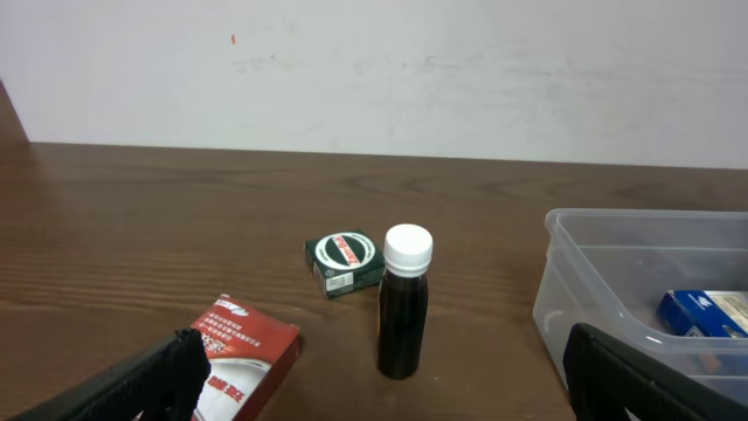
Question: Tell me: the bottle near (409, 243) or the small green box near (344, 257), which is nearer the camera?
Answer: the bottle

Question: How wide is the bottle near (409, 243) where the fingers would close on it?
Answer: about 3.1 cm

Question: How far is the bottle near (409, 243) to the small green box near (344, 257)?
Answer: about 13.2 cm

